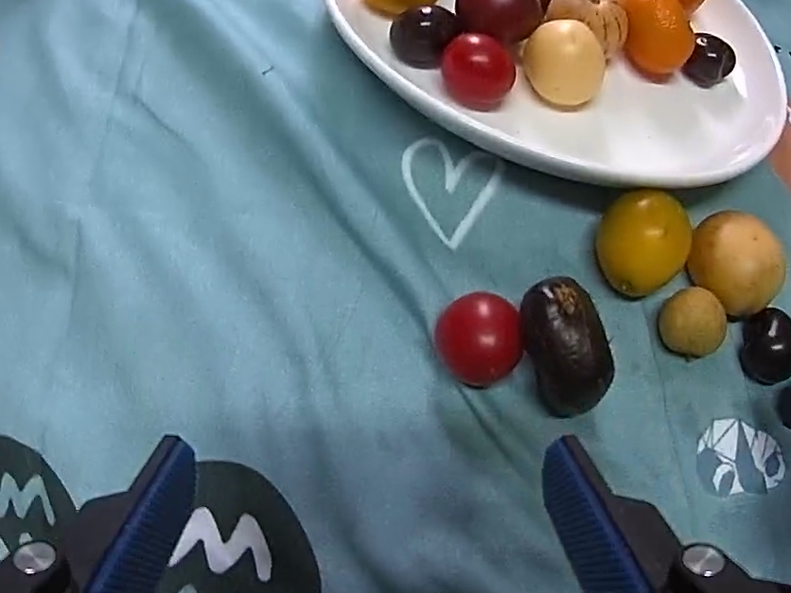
In three-dimensional space, how far apart are the large tan fruit at (737, 259) and the red tomato at (480, 344) in cm? Digits only. 11.6
Which is nearest the camera out of the large tan fruit at (737, 259) and the white oval plate? large tan fruit
I want to know how far the red tomato at (480, 344) is from the camera. Use cm. Digits only. 18.3
How wide does the hand have to open to take the red tomato at (480, 344) in cm? Digits only. 3.0
